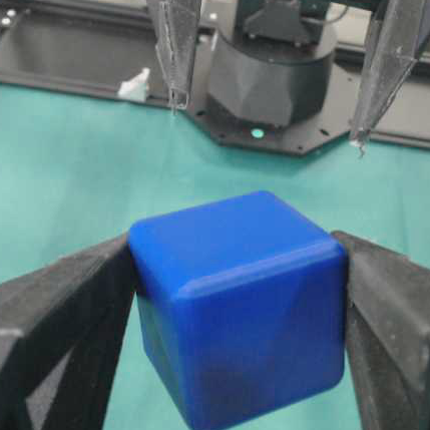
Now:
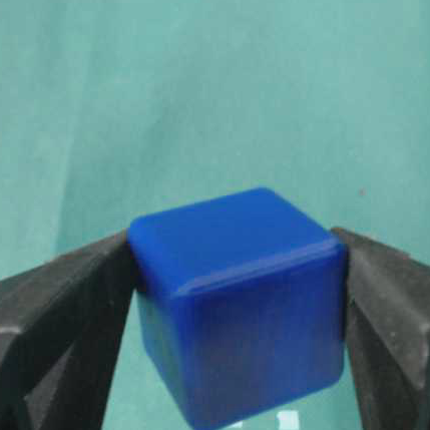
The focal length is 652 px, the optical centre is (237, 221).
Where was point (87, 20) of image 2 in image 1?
hidden
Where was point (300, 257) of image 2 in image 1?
moved
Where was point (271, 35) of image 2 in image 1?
hidden
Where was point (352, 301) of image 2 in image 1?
on the gripper
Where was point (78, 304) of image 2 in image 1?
on the gripper
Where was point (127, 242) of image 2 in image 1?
on the gripper
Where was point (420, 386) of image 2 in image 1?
on the gripper
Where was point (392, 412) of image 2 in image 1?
on the gripper
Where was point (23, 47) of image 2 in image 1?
hidden
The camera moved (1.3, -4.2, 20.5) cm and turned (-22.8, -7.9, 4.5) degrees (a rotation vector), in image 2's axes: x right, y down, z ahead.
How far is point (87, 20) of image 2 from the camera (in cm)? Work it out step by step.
Same point in image 1: hidden, so can't triangulate
Depth by eye: about 29.6 cm
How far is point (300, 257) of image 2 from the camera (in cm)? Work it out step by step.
Same point in image 1: it moved, so can't triangulate
Depth by eye: about 13.1 cm
